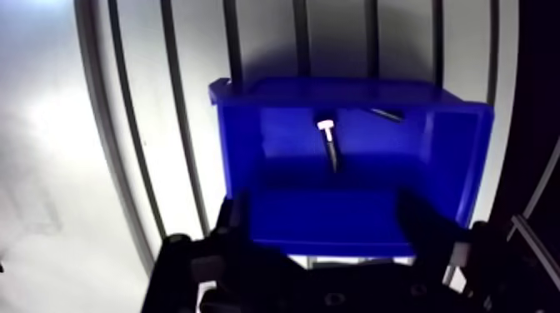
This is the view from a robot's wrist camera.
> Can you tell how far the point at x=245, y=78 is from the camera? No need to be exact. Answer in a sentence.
The z-distance from the camera to the point at x=245, y=78 is 9 inches.
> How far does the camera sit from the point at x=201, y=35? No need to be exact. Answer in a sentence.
The estimated depth of the point at x=201, y=35 from the camera is 9 inches.
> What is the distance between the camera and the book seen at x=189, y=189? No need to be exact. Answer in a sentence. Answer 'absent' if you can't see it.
absent
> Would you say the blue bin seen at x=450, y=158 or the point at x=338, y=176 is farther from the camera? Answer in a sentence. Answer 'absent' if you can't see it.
Of the pair the blue bin seen at x=450, y=158 and the point at x=338, y=176, the one farther out is the point at x=338, y=176.
